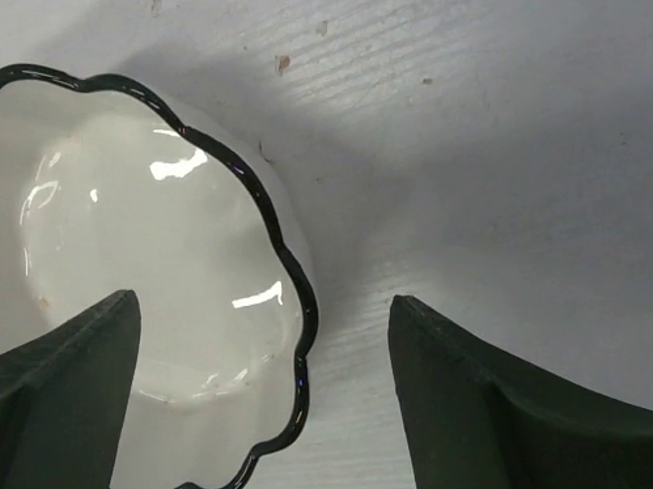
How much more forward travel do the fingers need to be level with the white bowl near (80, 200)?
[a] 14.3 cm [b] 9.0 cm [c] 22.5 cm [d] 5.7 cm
d
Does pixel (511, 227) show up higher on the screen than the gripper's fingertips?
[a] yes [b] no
a
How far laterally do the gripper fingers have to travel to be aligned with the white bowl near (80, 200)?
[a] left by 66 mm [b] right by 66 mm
a
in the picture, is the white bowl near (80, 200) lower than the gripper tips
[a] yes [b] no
b
